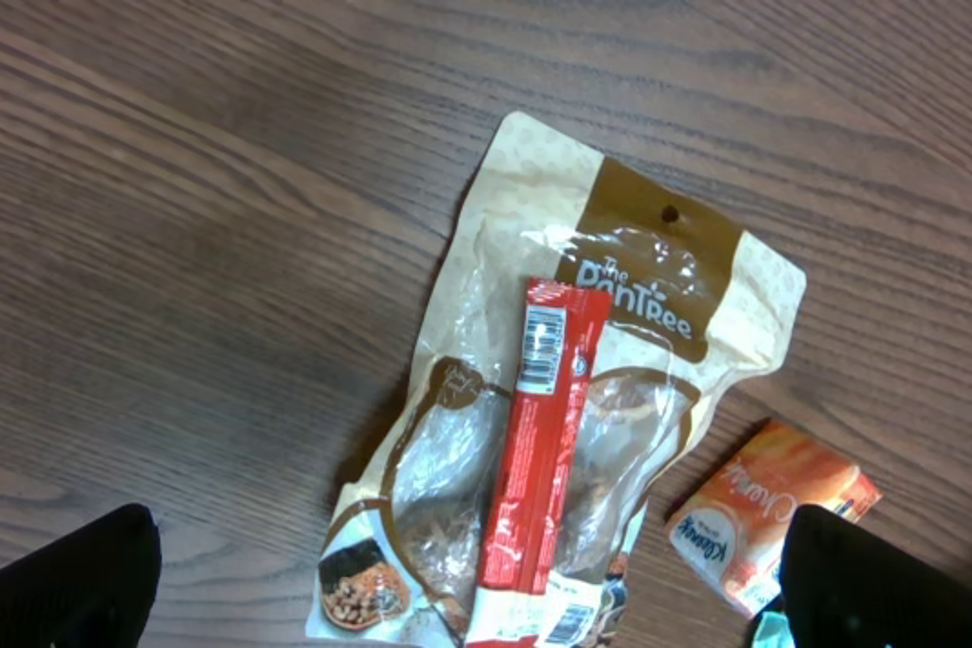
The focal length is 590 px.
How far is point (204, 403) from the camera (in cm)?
24.4
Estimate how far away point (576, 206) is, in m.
0.231
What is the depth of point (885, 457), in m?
0.295
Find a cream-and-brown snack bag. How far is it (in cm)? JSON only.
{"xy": [605, 364], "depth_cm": 23.3}
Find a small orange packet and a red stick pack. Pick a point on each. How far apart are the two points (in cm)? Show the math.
Small orange packet: pixel (769, 510), depth ≈ 24.3 cm
Red stick pack: pixel (541, 437), depth ≈ 22.7 cm
Offset in the image plane ≈ 10.2 cm
Depth offset = 24.3 - 22.7 = 1.6 cm
Total distance = √(offset in the image plane² + depth offset²) = √(10.2² + 1.6²) = 10.3 cm
